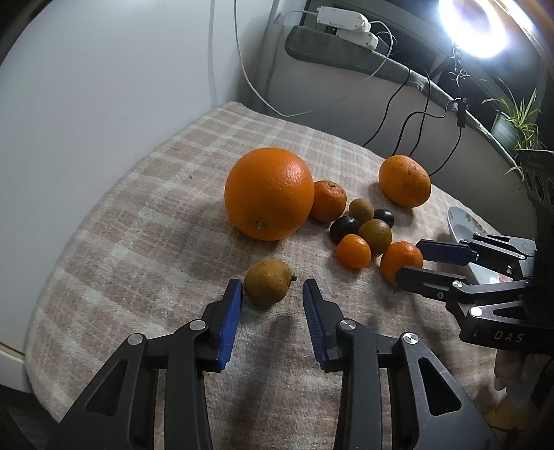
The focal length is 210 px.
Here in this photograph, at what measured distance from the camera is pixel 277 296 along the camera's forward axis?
0.364 ft

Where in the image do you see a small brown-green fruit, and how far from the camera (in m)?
[268, 287], 0.109 m

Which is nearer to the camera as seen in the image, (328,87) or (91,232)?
(91,232)

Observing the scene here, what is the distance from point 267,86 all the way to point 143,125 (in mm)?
361

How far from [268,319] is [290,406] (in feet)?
0.18

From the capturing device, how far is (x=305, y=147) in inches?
10.83

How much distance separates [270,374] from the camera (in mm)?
96

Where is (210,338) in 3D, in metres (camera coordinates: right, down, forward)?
(-0.025, 0.042, 0.074)

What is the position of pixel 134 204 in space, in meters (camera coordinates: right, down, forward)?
(-0.115, -0.021, 0.149)

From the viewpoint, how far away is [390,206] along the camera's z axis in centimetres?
23.2

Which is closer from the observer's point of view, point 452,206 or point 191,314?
point 191,314

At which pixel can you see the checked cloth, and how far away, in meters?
[138,225], 0.138 meters

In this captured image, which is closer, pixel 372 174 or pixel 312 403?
pixel 312 403

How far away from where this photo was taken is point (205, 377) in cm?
8.8

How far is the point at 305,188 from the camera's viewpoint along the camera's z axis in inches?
5.36

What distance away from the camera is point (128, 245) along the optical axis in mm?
125

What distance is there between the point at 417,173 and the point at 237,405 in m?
0.27

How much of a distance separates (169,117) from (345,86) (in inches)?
14.60

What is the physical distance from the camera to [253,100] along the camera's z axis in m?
0.45
